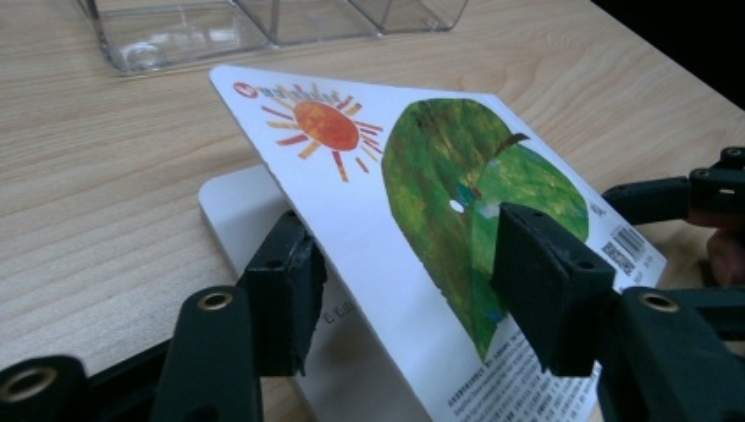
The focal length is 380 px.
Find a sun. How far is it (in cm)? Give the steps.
Position in the image: (318, 115)
Endpoints: (272, 98), (379, 156)
Span in the image = sqrt((379 - 272)^2 + (156 - 98)^2) = 122 px
Physical span ≈ 3.4 cm
Depth = focal length * physical span / span in the image = 380 * 3.4 / 122 = 10.6 cm
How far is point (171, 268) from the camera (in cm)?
13.2
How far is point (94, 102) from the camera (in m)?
0.16
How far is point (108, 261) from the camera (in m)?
0.13
